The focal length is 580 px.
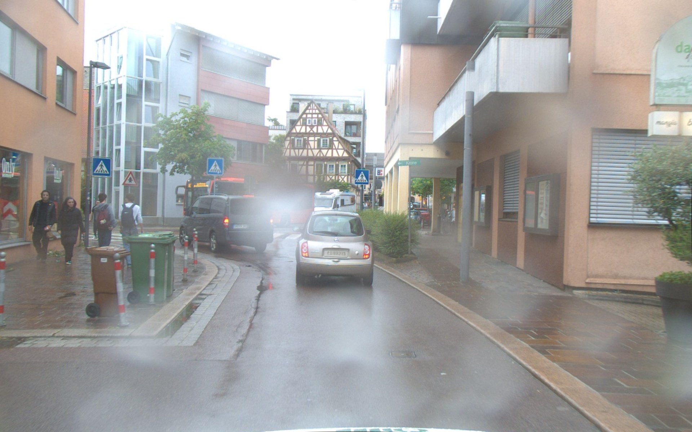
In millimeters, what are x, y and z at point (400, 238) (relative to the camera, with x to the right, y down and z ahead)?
(1429, 740, 17015)

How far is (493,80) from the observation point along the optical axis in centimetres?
1137

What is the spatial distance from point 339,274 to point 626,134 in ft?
20.1

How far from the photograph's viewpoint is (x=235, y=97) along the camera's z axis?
43898 mm

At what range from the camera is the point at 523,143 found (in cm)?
1459

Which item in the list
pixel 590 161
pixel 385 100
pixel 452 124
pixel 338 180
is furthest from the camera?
pixel 338 180

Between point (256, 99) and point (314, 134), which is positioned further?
point (314, 134)

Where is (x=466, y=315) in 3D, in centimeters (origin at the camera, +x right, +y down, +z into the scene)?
(172, 147, 872)

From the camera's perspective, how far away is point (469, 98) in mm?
12350

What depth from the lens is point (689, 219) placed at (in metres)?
6.73

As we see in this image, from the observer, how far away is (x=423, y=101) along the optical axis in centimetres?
2025

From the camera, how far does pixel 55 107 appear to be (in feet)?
55.3

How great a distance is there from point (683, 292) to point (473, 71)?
6.68m

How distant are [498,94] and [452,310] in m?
4.80

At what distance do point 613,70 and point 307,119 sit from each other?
6080 centimetres

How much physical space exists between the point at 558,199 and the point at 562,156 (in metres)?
0.84

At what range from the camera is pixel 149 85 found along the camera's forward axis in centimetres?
4166

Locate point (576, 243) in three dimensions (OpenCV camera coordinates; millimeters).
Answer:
(4238, 567, 10988)

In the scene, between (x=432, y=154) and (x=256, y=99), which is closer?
(x=432, y=154)

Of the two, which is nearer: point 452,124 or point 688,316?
point 688,316

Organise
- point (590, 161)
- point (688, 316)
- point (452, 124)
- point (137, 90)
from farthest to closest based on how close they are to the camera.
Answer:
point (137, 90) > point (452, 124) > point (590, 161) > point (688, 316)

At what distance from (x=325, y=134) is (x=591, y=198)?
60076 millimetres

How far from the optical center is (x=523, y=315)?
8689 millimetres
